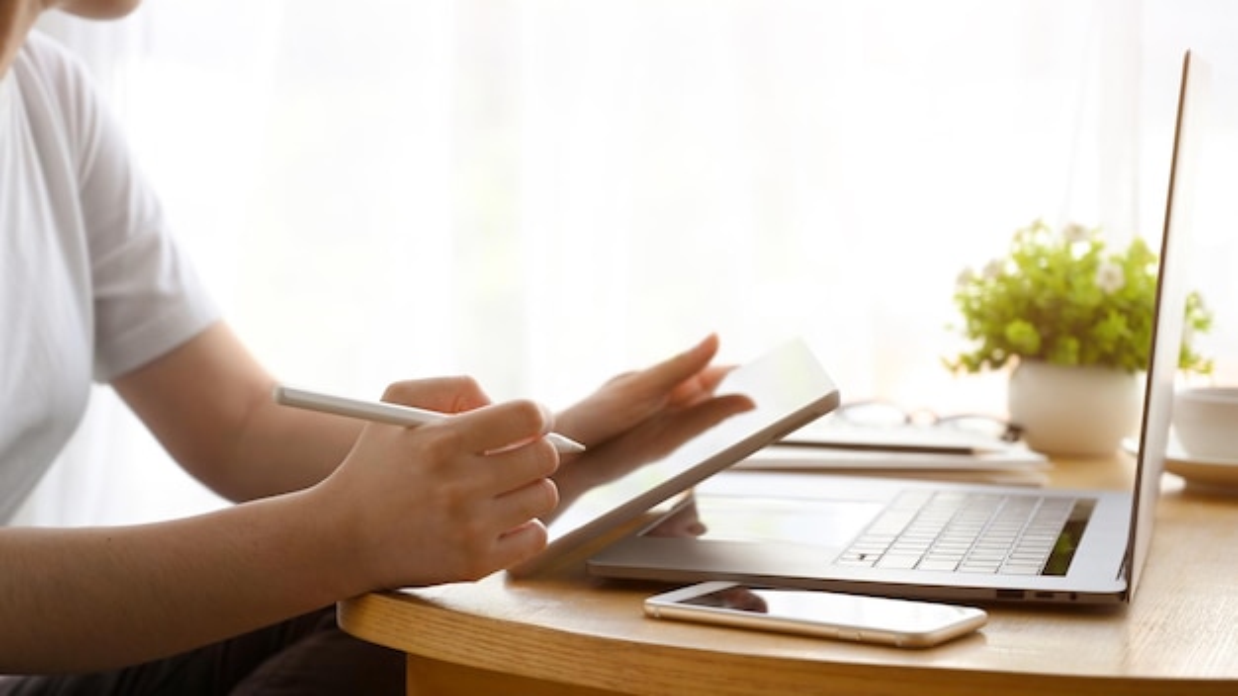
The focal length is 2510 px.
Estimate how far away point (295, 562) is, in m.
1.088
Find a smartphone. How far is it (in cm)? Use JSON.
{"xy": [819, 613], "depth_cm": 102.5}
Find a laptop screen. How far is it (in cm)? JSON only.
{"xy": [1167, 315], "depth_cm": 111.0}
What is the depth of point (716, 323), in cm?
218.0
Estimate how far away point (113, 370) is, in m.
1.565
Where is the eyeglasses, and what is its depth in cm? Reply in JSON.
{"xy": [924, 420], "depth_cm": 172.4}
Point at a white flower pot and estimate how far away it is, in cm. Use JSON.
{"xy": [1072, 408], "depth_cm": 160.7}
